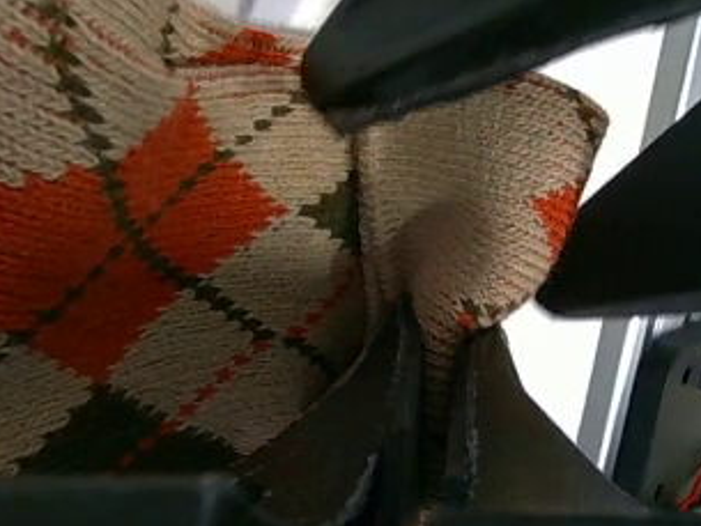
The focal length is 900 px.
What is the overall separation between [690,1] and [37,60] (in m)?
0.062

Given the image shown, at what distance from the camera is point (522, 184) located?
12.7 cm

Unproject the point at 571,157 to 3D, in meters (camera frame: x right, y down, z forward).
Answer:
(0.032, -0.015, 0.127)

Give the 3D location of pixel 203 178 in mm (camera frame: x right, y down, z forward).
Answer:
(-18, -11, 115)

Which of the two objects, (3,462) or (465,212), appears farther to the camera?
(465,212)

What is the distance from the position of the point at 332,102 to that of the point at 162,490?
7.8 cm

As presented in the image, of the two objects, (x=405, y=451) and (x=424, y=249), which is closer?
(x=405, y=451)

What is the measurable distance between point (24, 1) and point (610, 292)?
91 millimetres

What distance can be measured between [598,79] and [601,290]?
8.1 centimetres

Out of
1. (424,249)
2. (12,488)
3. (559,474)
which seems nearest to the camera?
(12,488)

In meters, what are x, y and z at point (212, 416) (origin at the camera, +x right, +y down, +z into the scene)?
(-0.018, 0.021, 0.129)

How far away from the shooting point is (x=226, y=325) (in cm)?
12.7

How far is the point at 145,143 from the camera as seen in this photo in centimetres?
10.5

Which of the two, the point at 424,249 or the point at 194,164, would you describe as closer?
the point at 194,164

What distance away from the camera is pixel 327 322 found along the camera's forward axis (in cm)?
14.2

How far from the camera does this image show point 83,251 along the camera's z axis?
0.103 meters

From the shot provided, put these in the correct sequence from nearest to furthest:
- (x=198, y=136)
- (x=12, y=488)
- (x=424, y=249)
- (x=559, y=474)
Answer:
(x=12, y=488)
(x=559, y=474)
(x=198, y=136)
(x=424, y=249)

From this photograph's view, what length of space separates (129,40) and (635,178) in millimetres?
84

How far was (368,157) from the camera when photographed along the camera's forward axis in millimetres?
138

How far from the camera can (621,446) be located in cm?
27.1

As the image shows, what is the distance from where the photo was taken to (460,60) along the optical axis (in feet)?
0.314

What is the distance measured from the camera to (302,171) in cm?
12.9
